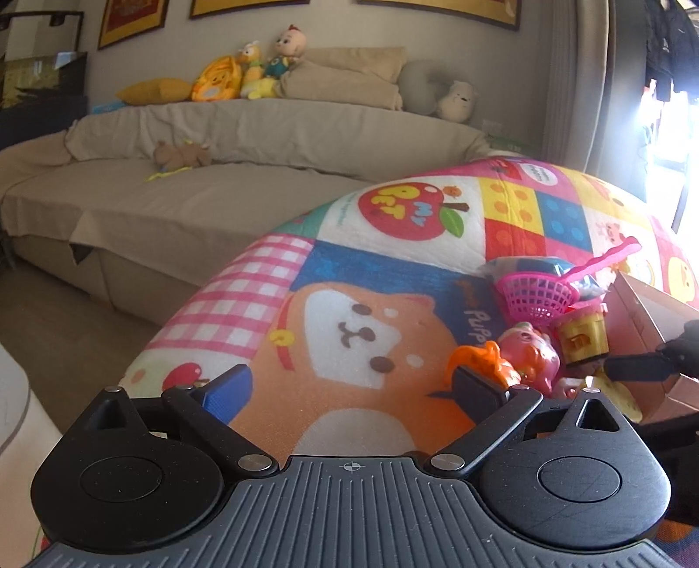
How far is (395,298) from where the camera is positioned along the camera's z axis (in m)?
0.287

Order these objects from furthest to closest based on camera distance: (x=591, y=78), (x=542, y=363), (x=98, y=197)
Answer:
(x=98, y=197)
(x=591, y=78)
(x=542, y=363)

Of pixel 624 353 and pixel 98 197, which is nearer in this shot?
pixel 624 353

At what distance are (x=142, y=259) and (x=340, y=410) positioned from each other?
0.793m

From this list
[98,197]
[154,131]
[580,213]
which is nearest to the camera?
[580,213]

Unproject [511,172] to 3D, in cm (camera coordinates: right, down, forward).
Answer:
(26.4, -18.9, 46.4)

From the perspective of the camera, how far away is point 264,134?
1.117 meters

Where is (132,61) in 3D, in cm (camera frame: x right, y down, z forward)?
(-127.4, -133.3, 123.8)

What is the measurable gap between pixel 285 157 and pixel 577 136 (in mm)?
976

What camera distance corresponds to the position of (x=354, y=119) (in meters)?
1.040

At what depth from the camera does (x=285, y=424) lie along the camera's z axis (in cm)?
15.7

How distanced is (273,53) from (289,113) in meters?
0.415

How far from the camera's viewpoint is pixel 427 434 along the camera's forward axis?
16.4cm

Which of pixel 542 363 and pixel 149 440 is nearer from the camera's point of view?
pixel 149 440

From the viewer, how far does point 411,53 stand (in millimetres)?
1054

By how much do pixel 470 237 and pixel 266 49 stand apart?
136.8 cm

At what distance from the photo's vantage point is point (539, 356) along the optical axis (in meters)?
0.179

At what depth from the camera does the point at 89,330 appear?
82.5 centimetres

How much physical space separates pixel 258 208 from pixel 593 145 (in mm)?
883

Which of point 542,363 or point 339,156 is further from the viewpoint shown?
point 339,156

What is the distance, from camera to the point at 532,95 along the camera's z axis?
100.6 cm

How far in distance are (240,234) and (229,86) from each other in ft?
3.285

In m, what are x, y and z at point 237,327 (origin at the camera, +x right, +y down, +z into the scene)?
(-0.079, 0.027, 0.218)
